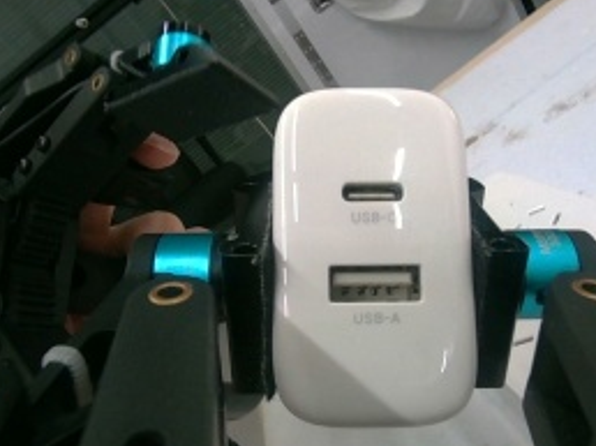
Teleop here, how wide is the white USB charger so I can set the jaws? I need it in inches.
~1.3 inches.
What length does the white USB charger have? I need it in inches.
~2.4 inches.
